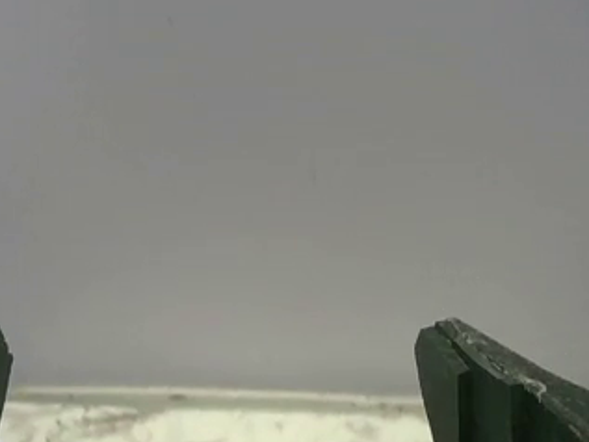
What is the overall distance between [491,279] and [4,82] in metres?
0.559

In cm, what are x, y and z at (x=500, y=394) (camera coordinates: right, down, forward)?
(3.0, 2.6, 10.8)

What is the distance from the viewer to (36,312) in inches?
39.15

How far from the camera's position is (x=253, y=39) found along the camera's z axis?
67.4cm

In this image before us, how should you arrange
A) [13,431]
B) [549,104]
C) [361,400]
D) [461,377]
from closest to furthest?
[461,377], [549,104], [361,400], [13,431]

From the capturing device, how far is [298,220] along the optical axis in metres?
0.776

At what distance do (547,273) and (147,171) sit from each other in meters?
0.428

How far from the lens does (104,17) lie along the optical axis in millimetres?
702

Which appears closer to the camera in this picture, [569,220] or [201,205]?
[569,220]

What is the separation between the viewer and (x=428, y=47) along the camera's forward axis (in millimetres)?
634

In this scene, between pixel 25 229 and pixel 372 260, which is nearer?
pixel 372 260

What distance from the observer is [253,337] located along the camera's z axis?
89.7 centimetres

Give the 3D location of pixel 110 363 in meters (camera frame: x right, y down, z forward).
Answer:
(-0.260, 0.201, 1.009)

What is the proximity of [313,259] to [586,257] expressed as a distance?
0.895ft

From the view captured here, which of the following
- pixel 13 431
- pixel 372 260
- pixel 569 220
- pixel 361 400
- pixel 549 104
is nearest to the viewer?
pixel 549 104

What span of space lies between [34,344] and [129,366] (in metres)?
0.155

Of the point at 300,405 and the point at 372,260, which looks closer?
the point at 372,260

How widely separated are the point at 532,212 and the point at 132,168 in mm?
416

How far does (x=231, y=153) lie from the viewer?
2.466 ft

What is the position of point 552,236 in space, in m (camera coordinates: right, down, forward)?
(0.243, 0.015, 0.706)

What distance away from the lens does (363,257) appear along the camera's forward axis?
0.781 meters

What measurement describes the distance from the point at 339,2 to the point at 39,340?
0.669 metres

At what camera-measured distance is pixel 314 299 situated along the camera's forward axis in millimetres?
835
